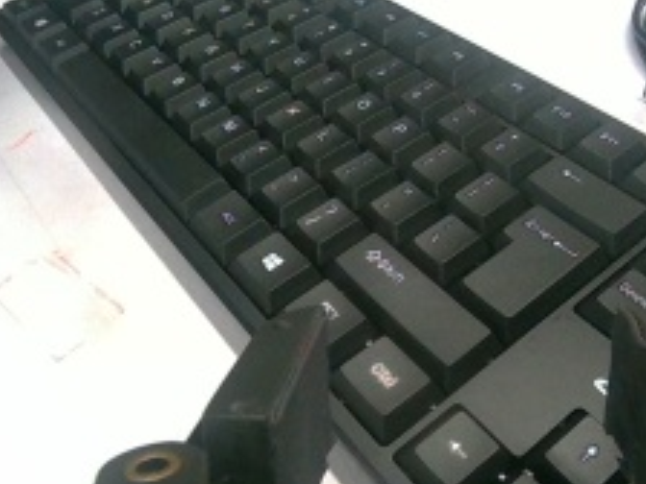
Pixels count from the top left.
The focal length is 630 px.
**The Ctrl key at (387, 393): how wide?**
21mm

**How do the keyboard at (379, 182) and the Ctrl key at (387, 393) compare, which is closer to the camera?
A. the Ctrl key B. the keyboard**
A. the Ctrl key

